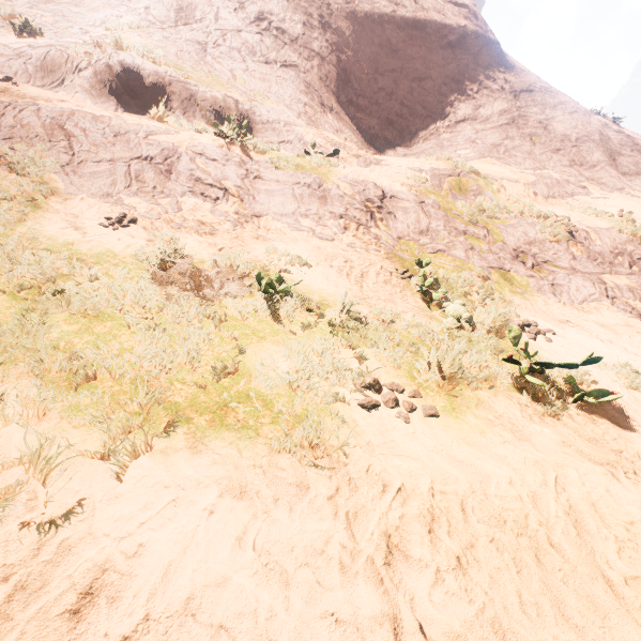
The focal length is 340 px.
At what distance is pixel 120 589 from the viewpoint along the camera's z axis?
1474 mm

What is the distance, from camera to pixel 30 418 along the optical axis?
208cm

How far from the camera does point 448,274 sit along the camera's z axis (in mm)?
6638

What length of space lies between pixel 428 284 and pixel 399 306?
0.83 meters

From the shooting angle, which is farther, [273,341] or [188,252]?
[188,252]

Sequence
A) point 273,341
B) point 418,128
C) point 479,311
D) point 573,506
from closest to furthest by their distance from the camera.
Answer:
point 573,506 → point 273,341 → point 479,311 → point 418,128

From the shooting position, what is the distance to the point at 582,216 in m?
9.63

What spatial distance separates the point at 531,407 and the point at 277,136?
9.01 m

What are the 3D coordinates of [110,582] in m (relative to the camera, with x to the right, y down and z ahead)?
(-0.90, 1.12, 1.48)

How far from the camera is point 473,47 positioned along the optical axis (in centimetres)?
1473

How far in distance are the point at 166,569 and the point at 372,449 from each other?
148 centimetres

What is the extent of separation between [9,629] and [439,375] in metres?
3.18

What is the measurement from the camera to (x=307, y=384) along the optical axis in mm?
2939

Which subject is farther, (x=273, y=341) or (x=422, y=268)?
(x=422, y=268)

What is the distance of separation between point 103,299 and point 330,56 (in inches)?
525

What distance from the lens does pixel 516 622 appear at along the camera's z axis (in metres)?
1.71

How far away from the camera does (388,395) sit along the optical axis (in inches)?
121

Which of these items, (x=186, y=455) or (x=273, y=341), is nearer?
(x=186, y=455)

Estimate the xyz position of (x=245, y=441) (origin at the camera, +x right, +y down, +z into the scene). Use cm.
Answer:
(-50, 81, 231)

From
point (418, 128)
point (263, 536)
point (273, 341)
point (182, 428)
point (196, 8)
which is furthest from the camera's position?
point (418, 128)

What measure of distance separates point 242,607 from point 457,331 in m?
4.22

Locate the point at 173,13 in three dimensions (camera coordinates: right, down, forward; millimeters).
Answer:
(-4934, -10335, 11307)

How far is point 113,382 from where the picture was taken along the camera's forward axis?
8.31 ft
